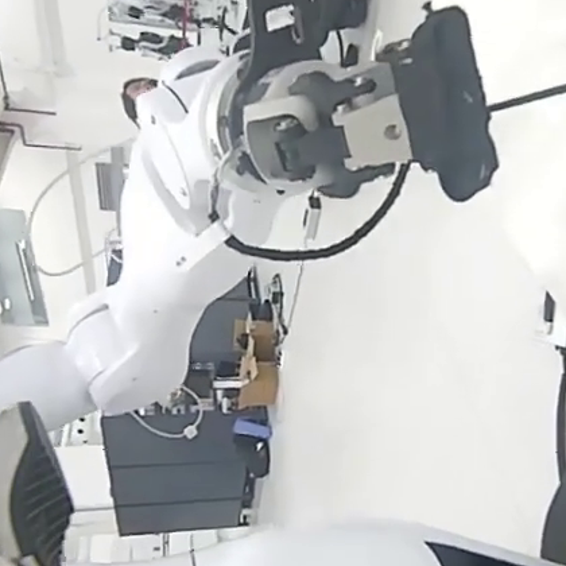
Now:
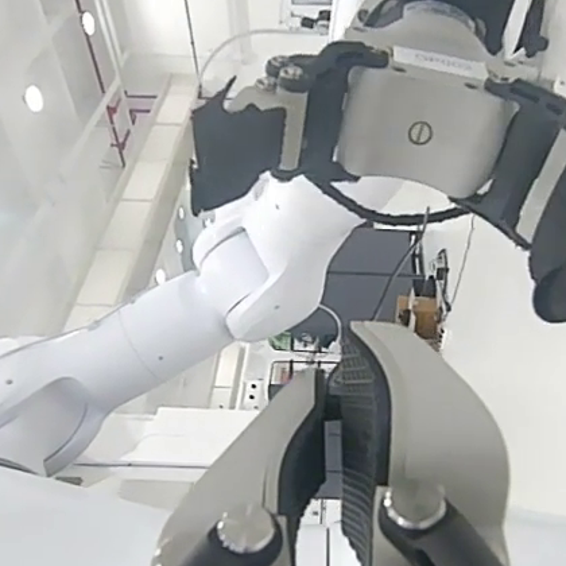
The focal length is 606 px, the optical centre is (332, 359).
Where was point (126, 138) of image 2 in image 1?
out of view
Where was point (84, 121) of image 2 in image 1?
out of view
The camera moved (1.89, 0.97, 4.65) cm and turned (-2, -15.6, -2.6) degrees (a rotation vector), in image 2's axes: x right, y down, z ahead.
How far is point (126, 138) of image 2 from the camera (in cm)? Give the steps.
Match in image 1: out of view, so can't triangulate
Depth by eye ≈ 735.3 cm
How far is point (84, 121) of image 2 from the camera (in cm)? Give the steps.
Match in image 1: out of view, so can't triangulate
Depth by eye ≈ 685.0 cm
